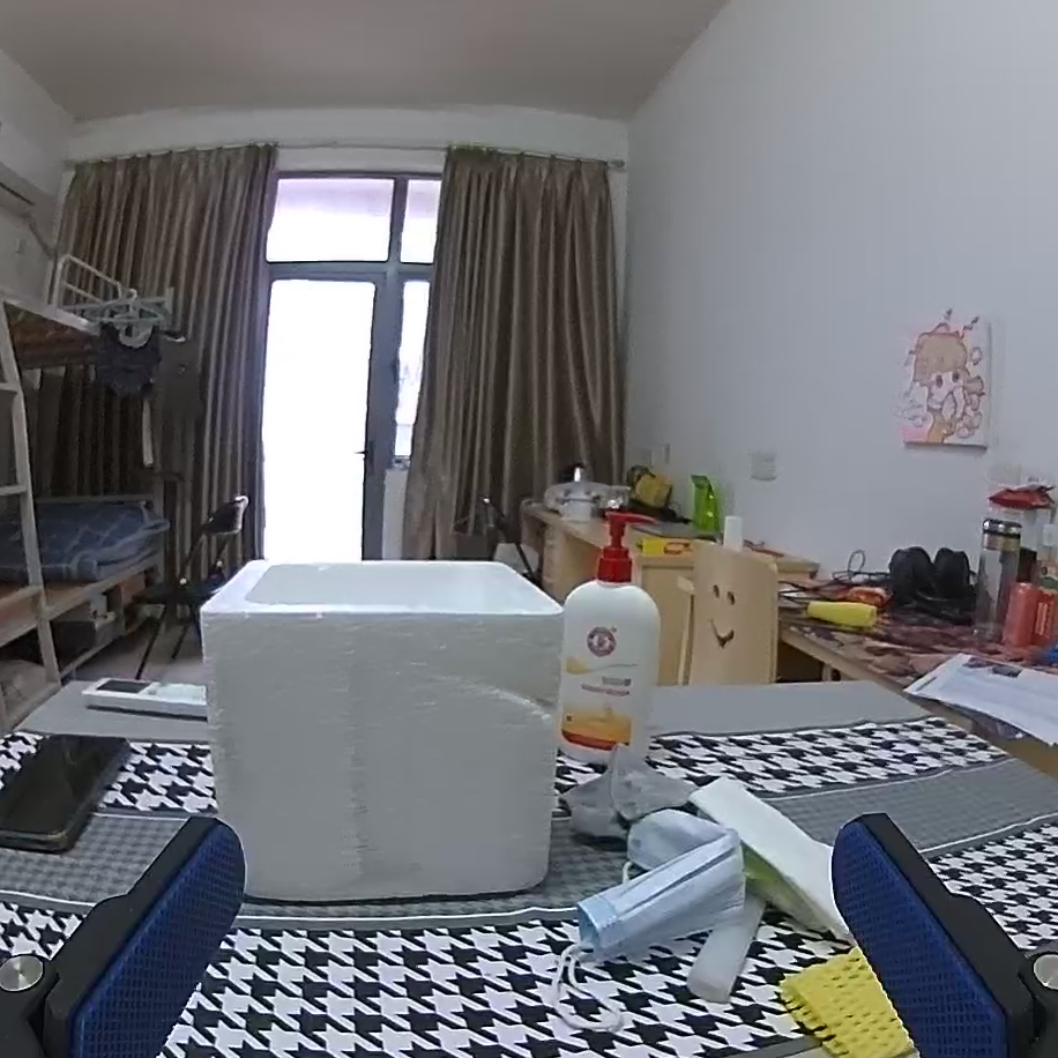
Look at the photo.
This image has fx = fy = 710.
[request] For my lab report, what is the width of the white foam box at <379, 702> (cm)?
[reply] I'd say 16.8 cm.
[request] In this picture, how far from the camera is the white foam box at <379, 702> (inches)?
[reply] It's roughly 12.9 in from the lens.
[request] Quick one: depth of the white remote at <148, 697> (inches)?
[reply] It's roughly 22.4 in from the lens.
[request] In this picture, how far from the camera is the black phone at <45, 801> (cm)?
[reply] Around 37.4 cm.
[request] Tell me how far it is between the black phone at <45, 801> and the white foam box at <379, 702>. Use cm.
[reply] They're about 26.5 cm apart.
